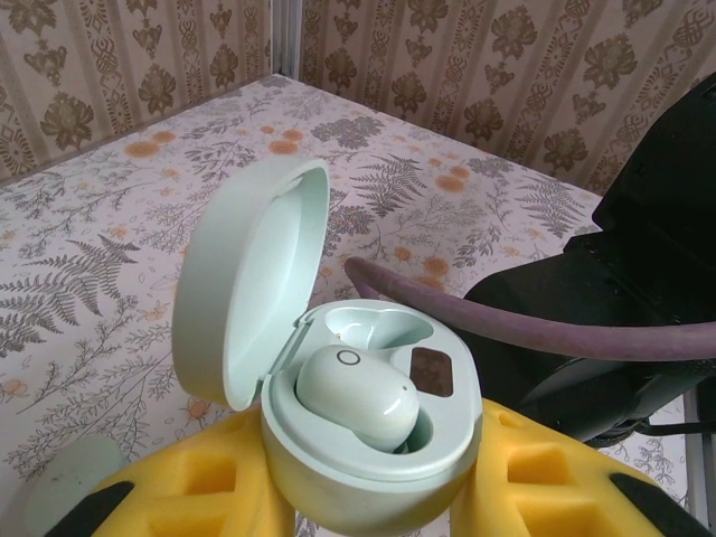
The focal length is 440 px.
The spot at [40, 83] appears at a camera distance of 0.496 m.
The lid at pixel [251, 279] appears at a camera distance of 0.089 m.
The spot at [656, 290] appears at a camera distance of 0.144 m.
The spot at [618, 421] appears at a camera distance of 0.155 m.
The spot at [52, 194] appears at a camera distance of 0.472 m.
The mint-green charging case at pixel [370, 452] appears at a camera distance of 0.063 m.
